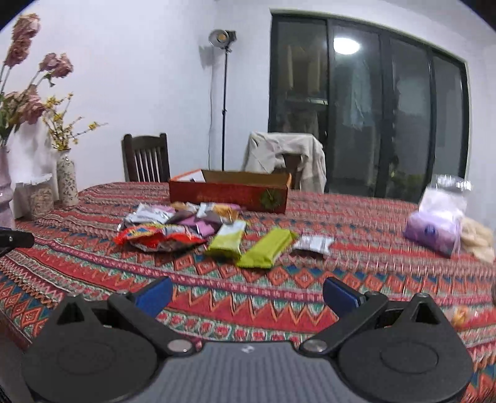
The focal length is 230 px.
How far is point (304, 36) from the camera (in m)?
1.660
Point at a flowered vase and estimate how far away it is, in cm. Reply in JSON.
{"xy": [66, 180], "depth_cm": 56.0}
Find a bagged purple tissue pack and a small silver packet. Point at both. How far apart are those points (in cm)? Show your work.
Bagged purple tissue pack: pixel (433, 223), depth ≈ 38.3 cm
Small silver packet: pixel (312, 244), depth ≈ 37.9 cm
Gap in the image plane ≈ 29.7 cm
Depth gap = 38.3 − 37.9 = 0.4 cm
Straight-line distance = √(gap in the image plane² + depth gap²) = √(29.7² + 0.4²) = 29.7 cm
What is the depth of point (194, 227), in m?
0.421
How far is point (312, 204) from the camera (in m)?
0.667
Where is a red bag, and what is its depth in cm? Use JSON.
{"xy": [155, 237], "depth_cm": 35.9}
